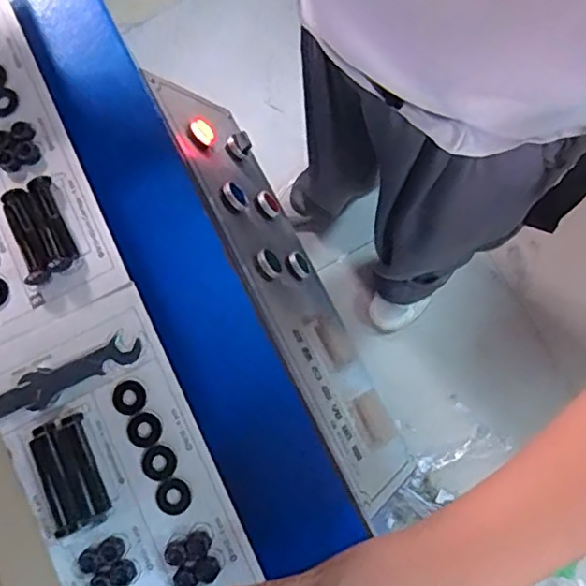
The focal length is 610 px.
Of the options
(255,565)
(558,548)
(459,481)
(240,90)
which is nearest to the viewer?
(558,548)

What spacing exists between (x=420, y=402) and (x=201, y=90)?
94.2 cm

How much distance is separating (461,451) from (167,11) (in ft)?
4.332

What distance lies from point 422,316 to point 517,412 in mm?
303

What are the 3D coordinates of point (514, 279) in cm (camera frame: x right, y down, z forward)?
(50.8, -3.1, 139.5)

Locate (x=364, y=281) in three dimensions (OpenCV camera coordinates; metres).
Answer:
(0.164, -0.027, 1.394)

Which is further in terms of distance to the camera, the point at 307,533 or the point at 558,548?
the point at 307,533

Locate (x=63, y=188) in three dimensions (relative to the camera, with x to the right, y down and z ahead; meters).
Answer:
(-0.178, -0.081, 0.470)

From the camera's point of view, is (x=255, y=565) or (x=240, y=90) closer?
(x=255, y=565)

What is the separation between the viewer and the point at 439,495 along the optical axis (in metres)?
1.318

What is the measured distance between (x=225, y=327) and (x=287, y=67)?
1.201m

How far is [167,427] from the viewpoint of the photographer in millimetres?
432

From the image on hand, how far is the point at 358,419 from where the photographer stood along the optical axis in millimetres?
555

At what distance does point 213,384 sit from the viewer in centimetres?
47.9

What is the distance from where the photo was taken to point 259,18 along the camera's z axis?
158.5 centimetres

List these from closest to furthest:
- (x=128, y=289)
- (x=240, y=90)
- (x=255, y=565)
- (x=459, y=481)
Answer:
(x=255, y=565) < (x=128, y=289) < (x=459, y=481) < (x=240, y=90)

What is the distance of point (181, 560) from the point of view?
16.17 inches

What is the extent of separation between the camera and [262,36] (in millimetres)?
1577

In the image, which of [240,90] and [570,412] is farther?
[240,90]

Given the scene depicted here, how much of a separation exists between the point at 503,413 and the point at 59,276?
116.2 cm

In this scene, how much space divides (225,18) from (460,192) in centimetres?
122.5

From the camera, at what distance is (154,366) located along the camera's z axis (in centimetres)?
44.1

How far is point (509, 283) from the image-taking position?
54.96 inches
